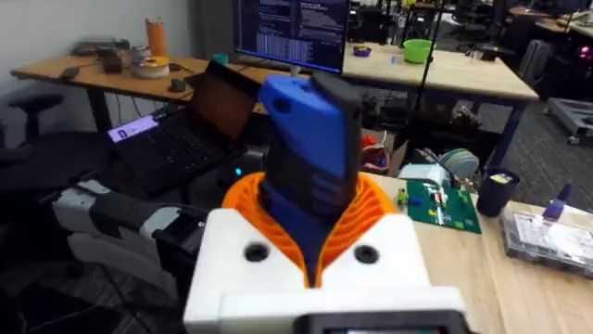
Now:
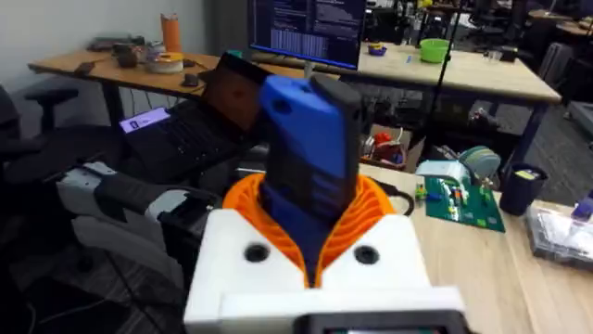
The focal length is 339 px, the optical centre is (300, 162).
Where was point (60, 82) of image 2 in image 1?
[44, 88]
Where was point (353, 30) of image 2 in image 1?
[337, 35]
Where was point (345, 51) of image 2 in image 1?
[329, 56]
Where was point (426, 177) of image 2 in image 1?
[408, 181]
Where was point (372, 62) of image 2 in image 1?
[357, 63]
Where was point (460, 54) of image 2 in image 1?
[442, 54]
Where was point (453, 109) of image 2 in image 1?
[437, 107]
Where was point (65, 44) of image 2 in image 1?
[48, 48]
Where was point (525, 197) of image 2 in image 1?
[500, 199]
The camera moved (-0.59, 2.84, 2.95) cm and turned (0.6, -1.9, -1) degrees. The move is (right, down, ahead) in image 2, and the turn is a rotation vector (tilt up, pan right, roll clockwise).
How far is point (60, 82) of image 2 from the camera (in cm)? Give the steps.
In image 1: (44, 88)
Lens distortion: small
Without the rotation = (44, 88) rotated by (-0.6, 1.9, 1) degrees = (63, 89)
Shift in y = 89 − 82 = 7 px, too small to triangulate
Depth by eye ≈ 179.2 cm
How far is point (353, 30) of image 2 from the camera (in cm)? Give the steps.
In image 1: (337, 35)
Lens distortion: small
Without the rotation = (337, 35) rotated by (-0.6, 1.9, 1) degrees = (350, 39)
Shift in y = 39 − 30 = 9 px, too small to triangulate
Depth by eye ≈ 132.6 cm
